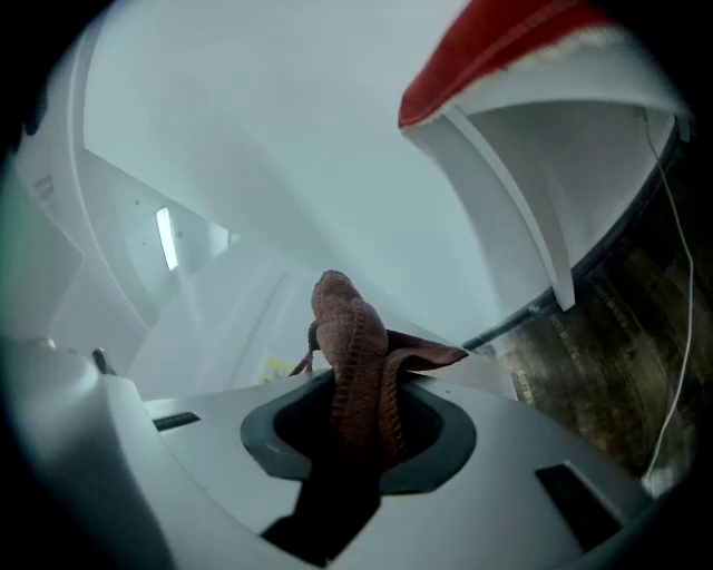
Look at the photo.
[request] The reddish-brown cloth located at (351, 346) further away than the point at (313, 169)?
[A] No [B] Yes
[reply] A
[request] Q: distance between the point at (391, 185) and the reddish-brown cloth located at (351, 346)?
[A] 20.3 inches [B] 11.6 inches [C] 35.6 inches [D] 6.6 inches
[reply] B
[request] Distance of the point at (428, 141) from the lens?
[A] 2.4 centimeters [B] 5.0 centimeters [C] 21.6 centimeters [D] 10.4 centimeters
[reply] C
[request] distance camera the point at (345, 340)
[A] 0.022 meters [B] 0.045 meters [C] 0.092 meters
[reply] C
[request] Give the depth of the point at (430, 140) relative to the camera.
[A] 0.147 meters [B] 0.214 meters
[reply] B
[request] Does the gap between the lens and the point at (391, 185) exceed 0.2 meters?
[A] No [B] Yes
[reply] B
